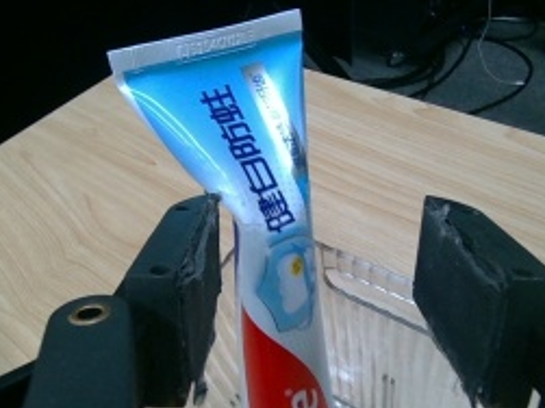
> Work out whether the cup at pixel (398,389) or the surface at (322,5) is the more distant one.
the surface at (322,5)
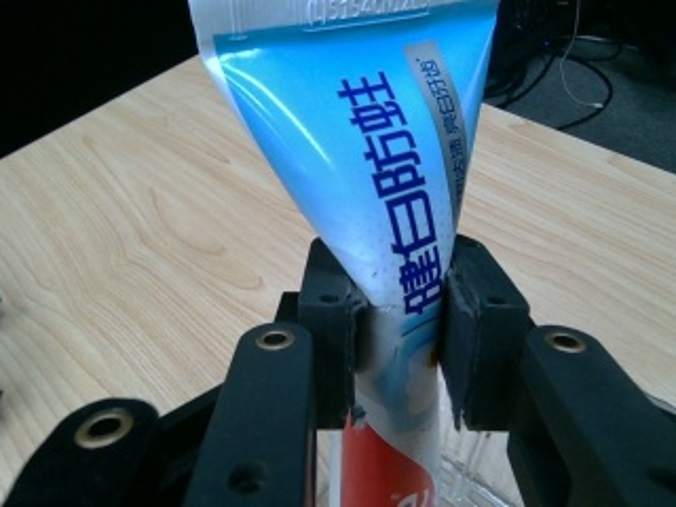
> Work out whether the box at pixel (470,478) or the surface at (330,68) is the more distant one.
the box at pixel (470,478)
